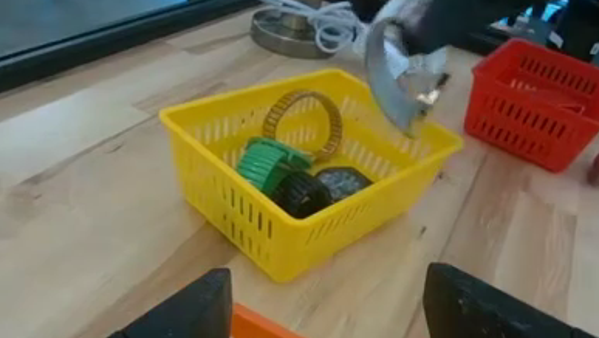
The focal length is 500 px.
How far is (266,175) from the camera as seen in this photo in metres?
0.27

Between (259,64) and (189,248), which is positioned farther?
(259,64)

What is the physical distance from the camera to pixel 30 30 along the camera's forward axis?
2.45 metres

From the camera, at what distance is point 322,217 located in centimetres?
22.9

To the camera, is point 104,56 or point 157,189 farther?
point 104,56

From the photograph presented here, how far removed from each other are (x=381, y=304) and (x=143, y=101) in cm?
24.2

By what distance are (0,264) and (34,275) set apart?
0.060ft

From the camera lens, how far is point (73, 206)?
280 mm

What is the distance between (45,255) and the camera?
0.813 feet

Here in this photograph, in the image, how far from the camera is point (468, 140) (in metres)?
0.45

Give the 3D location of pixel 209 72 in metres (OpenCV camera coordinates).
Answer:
(-0.082, -0.087, 0.459)

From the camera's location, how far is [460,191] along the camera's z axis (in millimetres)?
374

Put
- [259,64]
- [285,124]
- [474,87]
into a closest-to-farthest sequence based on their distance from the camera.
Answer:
[285,124]
[474,87]
[259,64]

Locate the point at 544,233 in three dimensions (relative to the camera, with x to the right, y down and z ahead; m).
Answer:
(0.171, 0.045, 0.351)

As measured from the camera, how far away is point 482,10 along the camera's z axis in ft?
0.84

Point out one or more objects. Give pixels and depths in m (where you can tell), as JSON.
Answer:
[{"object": "tape ring", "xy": [403, 70]}, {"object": "yellow bin", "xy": [253, 213], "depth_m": 0.243}]

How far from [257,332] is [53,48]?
0.33 m

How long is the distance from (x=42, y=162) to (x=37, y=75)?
0.11m
